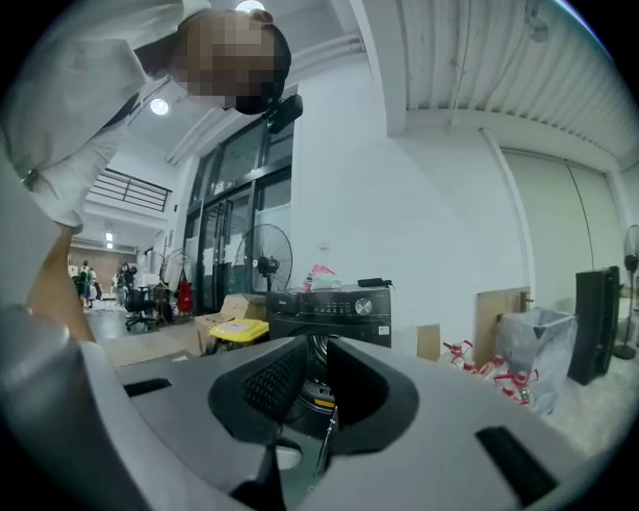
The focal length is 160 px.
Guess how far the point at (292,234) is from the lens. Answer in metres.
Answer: approx. 1.68 metres
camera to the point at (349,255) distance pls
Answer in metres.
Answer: approx. 1.44 metres
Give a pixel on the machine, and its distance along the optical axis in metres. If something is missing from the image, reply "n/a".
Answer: (334,306), 0.62 metres
